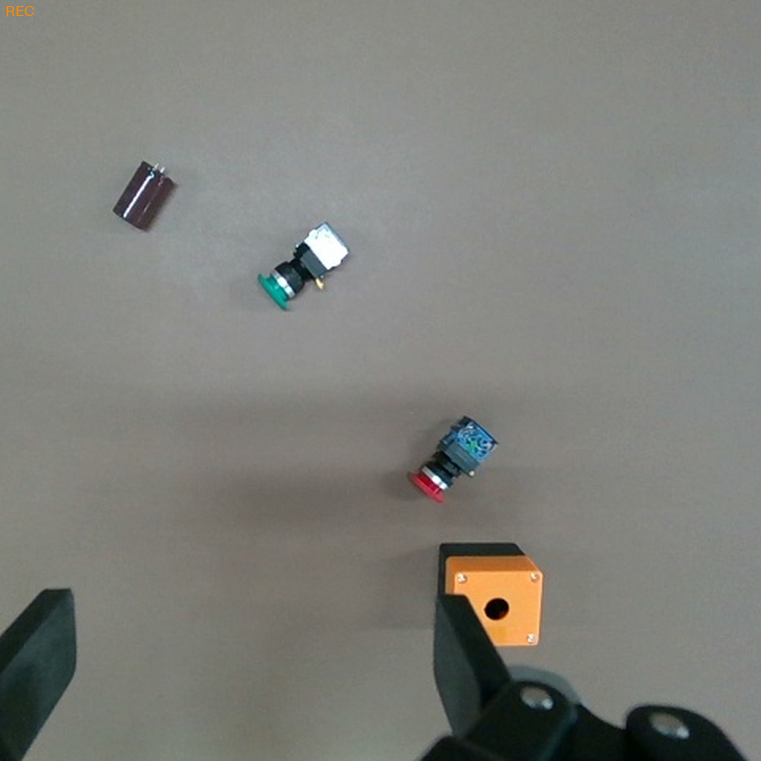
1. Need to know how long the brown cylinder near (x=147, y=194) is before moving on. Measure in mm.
A ruler laid along the brown cylinder near (x=147, y=194) would read about 53 millimeters.
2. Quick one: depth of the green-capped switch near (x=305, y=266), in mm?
The distance from the camera to the green-capped switch near (x=305, y=266) is 529 millimeters.
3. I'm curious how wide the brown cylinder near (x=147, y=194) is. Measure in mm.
Edge to edge, the brown cylinder near (x=147, y=194) spans 34 millimeters.
